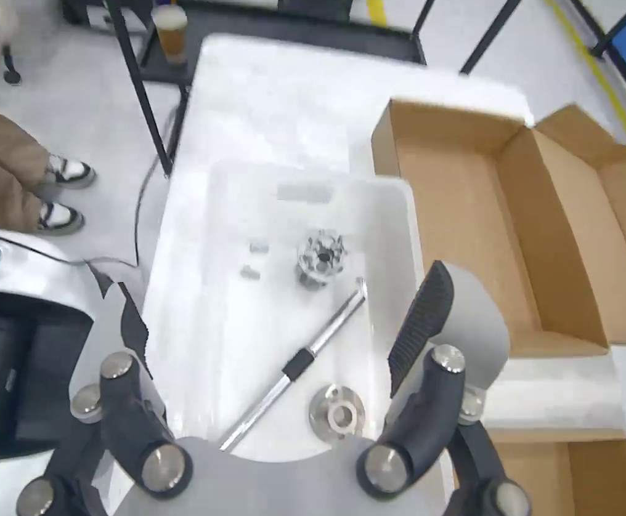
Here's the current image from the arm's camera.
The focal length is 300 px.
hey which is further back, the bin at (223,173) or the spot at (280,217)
the spot at (280,217)
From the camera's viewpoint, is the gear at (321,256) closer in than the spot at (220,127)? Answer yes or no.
yes
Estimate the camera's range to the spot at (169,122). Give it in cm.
111.3 cm
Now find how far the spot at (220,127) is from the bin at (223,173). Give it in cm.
15.6 cm
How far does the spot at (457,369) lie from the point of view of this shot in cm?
7.7 cm
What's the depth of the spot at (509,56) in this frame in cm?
176.8 cm
